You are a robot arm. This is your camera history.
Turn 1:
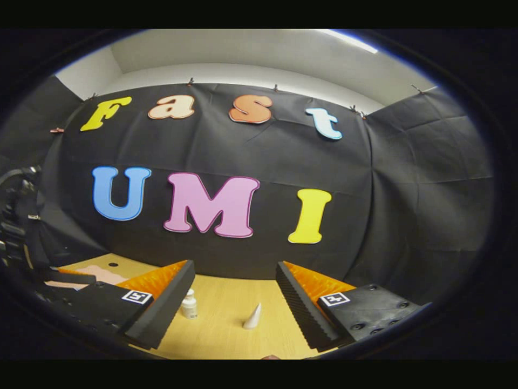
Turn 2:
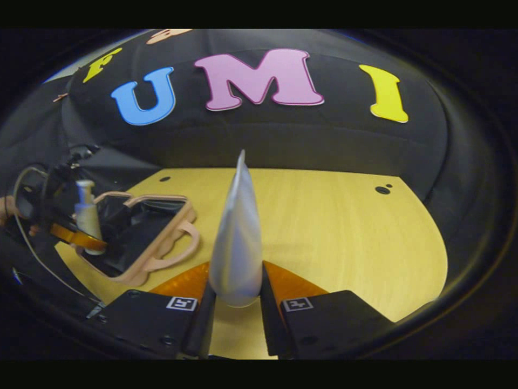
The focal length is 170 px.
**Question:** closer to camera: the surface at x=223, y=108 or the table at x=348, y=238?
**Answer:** The table at x=348, y=238 is closest.

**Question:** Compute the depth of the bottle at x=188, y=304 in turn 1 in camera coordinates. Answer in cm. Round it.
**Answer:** Its depth is about 33 centimeters.

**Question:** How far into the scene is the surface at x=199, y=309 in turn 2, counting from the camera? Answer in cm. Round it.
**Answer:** The camera is 6 centimeters from the surface at x=199, y=309 in turn 2.

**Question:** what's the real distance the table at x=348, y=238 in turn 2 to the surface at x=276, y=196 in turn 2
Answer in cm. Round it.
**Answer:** Somewhere around 24 centimeters.

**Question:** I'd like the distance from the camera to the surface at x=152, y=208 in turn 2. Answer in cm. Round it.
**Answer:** 41 centimeters.

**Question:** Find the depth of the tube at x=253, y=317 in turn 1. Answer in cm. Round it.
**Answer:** 34 centimeters.

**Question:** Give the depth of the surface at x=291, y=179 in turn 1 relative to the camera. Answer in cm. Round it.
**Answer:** That's 70 centimeters.

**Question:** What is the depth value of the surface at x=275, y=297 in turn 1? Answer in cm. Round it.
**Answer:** 57 centimeters.

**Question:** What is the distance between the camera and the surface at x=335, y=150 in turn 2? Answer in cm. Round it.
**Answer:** Around 53 centimeters.

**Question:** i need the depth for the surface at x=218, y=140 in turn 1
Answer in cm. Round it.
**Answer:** Roughly 65 centimeters.

